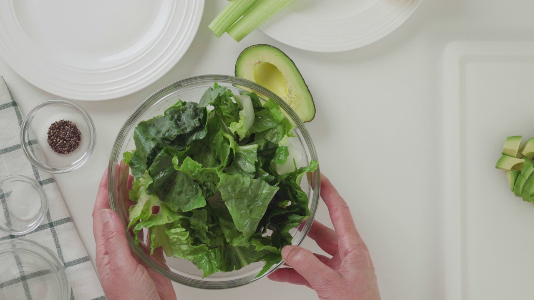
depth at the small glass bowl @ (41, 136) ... 24.0 in
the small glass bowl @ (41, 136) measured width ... 3.3 in
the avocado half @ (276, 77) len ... 4.0 in
